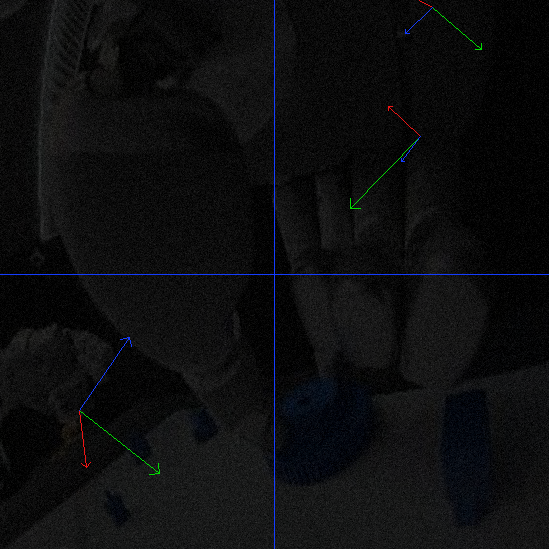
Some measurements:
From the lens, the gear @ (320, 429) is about 11 cm away.
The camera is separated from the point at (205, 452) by 18 cm.
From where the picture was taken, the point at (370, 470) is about 9 cm away.
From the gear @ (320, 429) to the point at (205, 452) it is 11 cm.
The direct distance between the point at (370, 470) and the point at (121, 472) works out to 25 cm.
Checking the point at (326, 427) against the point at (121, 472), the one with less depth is the point at (326, 427).
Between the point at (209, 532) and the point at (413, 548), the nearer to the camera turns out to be the point at (413, 548).
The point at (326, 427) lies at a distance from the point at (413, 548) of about 6 cm.
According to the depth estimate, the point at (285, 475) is 11 cm from the camera.
